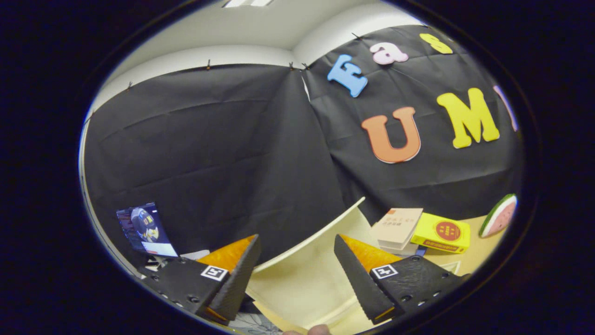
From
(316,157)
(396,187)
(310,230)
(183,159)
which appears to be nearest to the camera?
(183,159)

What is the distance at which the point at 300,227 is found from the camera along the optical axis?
825mm

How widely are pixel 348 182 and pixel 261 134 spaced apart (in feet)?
2.124

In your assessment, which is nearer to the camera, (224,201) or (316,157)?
(224,201)

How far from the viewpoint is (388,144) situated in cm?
72.2

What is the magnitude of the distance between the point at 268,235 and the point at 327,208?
0.409 m

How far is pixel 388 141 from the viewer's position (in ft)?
2.361

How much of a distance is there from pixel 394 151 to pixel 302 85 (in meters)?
0.882

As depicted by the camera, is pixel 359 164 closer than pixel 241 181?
No

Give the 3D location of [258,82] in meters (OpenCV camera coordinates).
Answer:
(-0.295, -0.681, 0.825)

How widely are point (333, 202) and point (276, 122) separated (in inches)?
26.55

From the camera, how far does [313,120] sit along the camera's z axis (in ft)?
3.256

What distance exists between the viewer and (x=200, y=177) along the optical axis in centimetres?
63.2

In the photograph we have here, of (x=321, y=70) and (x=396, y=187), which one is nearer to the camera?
(x=396, y=187)

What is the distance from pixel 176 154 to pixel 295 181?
2.296 ft

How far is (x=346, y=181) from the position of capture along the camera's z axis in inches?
37.96

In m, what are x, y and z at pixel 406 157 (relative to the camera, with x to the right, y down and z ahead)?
(0.558, -0.076, 0.649)

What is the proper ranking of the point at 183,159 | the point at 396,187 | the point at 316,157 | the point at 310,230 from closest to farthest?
the point at 183,159, the point at 396,187, the point at 310,230, the point at 316,157

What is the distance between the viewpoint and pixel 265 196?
2.597 ft

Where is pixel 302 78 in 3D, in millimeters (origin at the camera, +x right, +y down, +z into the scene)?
(4, -881, 1038)

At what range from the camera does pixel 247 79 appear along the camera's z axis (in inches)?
30.55

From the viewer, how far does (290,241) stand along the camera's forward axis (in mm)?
786

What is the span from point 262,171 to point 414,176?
0.834 meters
